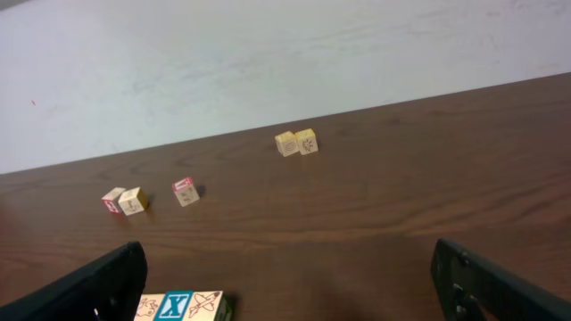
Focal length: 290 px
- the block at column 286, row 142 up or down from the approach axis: down
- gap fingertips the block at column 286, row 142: 0.40 m
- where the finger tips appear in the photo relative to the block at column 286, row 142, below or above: below
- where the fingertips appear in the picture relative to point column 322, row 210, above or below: below
